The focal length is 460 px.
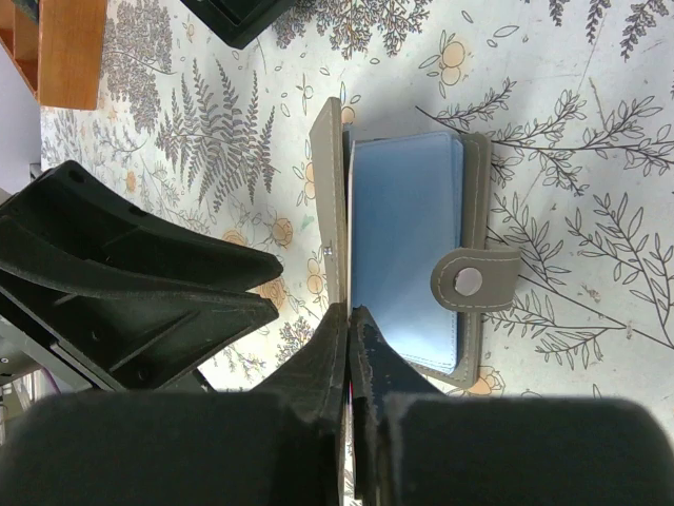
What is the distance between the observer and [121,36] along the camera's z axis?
0.39 meters

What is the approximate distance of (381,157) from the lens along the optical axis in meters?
0.18

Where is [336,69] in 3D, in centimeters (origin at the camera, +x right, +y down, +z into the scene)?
(0.0, -9.0, 22.4)

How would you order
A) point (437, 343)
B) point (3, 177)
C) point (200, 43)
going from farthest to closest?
point (3, 177) → point (200, 43) → point (437, 343)

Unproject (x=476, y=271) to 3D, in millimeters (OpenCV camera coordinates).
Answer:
(47, 6, 153)

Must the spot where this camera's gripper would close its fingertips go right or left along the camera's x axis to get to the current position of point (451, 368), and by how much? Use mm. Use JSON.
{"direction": "right", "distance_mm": 42}

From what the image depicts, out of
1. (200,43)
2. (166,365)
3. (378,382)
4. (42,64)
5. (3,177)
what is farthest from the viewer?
(3,177)

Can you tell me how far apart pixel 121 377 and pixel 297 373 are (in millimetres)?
145

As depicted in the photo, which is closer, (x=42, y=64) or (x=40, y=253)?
(x=40, y=253)

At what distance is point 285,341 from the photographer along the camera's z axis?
28.1 cm

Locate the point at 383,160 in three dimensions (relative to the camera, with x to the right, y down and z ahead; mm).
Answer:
(18, -35, 175)

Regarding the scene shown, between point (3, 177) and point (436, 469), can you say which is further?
point (3, 177)

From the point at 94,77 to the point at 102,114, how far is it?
3.4cm

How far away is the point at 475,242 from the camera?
0.17 metres

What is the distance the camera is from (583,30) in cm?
14.5

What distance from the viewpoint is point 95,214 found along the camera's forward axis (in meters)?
0.22

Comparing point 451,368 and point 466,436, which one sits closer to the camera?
point 466,436

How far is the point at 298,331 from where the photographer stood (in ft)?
0.89

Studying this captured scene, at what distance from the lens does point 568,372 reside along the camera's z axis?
6.35 inches

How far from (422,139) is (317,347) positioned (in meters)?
0.10

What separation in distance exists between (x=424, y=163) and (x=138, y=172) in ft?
1.03

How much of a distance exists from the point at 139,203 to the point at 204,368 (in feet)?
0.52

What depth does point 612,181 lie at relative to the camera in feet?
0.47

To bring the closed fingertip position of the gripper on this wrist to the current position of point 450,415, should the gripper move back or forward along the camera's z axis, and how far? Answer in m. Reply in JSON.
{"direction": "back", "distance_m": 0.117}

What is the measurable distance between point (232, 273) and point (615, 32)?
7.66 inches

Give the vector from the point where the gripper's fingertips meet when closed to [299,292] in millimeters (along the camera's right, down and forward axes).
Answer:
(-26, 3, 116)

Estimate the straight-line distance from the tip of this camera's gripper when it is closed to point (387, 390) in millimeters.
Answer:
71
